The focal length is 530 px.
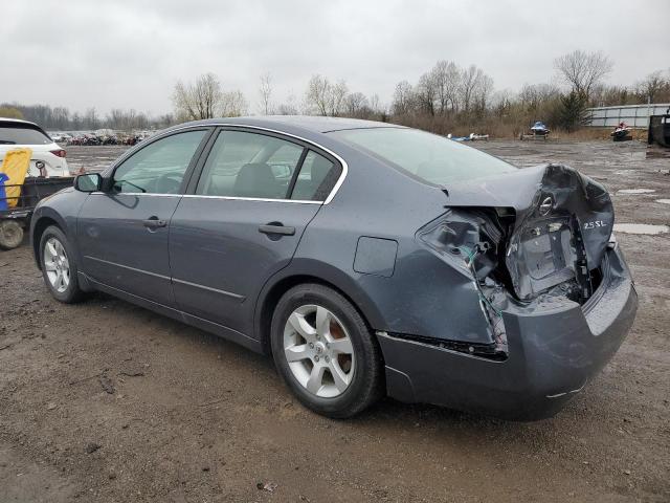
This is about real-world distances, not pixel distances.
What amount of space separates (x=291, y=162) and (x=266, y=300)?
0.80 metres

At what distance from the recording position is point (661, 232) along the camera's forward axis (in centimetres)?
733

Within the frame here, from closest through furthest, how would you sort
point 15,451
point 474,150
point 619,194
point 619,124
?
point 15,451
point 474,150
point 619,194
point 619,124

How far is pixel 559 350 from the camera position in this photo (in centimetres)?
222

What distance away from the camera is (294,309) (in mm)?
2861

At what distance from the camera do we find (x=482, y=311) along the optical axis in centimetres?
221

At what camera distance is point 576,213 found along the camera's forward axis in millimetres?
2811

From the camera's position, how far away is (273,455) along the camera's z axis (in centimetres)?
259

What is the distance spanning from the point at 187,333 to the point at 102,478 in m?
1.70

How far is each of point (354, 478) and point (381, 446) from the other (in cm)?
27

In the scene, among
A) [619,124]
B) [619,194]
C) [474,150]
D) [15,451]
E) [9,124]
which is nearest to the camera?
[15,451]

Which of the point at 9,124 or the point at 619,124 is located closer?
the point at 9,124

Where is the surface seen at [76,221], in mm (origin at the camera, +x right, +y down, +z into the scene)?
(-2108, -244, 4352)

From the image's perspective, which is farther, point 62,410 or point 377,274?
point 62,410

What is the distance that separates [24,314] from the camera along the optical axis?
456 centimetres

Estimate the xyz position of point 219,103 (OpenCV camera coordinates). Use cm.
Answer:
(-1720, -2202, 7919)

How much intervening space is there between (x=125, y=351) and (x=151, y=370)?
16.1 inches

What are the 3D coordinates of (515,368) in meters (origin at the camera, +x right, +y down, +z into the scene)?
(0.74, 0.48, 2.18)

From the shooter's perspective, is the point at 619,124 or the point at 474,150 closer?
the point at 474,150

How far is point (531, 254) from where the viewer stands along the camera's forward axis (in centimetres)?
255

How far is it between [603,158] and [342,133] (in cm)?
2337

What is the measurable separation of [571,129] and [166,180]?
5558cm

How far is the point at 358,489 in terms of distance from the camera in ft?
7.63
